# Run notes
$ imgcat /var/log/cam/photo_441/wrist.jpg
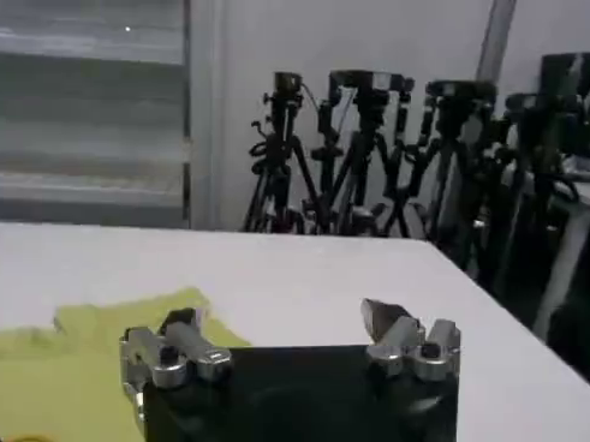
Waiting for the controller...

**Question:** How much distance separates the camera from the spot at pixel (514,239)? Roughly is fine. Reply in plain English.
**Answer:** The camera is 128 cm from the spot at pixel (514,239).

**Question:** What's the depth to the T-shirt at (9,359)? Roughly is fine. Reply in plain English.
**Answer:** 32 cm from the camera.

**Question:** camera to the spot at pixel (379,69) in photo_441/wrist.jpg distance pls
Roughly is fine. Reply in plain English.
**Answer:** The camera is 160 cm from the spot at pixel (379,69) in photo_441/wrist.jpg.

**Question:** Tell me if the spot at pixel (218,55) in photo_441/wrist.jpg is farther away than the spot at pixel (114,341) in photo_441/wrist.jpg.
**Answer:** yes

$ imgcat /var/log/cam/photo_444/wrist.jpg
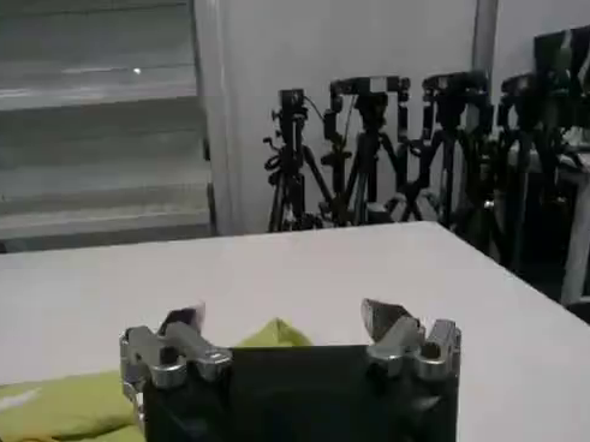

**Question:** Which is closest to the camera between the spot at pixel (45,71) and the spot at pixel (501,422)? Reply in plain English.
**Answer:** The spot at pixel (501,422), by the look of it.

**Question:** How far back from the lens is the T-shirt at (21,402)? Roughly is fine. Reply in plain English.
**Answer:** Roughly 34 cm from the viewpoint.

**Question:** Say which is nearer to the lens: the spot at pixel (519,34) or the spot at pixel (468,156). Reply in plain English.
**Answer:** The spot at pixel (468,156) sits closer.

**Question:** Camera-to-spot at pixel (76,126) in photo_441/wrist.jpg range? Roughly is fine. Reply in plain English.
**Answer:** I'd say 134 cm.

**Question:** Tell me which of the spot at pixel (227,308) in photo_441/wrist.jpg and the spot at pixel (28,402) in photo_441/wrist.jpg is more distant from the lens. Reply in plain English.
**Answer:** The spot at pixel (227,308) in photo_441/wrist.jpg is more distant.

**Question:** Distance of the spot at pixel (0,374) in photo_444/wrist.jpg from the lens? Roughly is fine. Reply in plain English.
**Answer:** Estimated at 38 cm.

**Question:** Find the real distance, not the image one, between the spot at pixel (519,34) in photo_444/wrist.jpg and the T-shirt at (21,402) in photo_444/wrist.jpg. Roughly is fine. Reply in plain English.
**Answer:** Around 203 cm, point to point.

